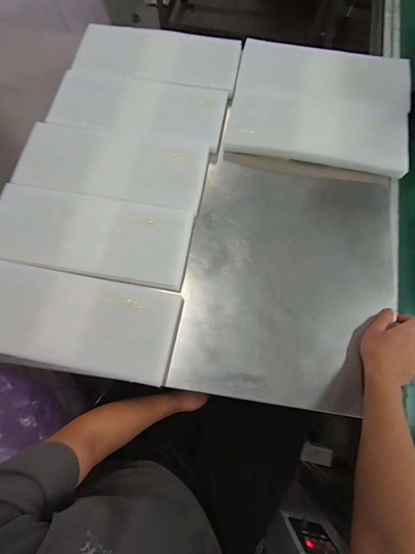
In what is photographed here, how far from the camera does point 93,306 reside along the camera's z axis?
504 millimetres

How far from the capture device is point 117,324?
49.7 centimetres

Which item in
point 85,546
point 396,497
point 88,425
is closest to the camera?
point 85,546

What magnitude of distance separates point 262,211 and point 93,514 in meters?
0.537

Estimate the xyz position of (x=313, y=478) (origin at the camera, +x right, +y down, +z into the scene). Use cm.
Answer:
(26.4, 50.1, 68.2)

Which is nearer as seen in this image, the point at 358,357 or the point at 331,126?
the point at 358,357

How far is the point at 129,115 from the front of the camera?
0.624 m

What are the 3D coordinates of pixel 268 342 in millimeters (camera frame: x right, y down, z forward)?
(108, 116, 490)

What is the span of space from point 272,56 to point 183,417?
85.5 centimetres

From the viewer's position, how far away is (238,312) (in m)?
0.510

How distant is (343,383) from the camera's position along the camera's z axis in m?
0.470

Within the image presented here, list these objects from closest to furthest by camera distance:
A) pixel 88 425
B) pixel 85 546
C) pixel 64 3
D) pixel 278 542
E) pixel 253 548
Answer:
1. pixel 85 546
2. pixel 88 425
3. pixel 253 548
4. pixel 278 542
5. pixel 64 3

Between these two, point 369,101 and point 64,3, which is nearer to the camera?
point 369,101

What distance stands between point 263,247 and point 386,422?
341 mm

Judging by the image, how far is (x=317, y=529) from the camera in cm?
48.7

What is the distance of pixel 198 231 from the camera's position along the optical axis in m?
0.558

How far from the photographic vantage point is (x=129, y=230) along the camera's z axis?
0.535 m

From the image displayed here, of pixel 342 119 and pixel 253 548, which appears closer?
pixel 253 548

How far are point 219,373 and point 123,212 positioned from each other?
0.354 m

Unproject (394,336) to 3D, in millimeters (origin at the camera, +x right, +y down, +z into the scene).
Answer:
(306, 98, 448)

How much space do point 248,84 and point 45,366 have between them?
2.401 ft

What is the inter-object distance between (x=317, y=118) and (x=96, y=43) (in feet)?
1.756

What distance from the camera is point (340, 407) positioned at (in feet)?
1.515
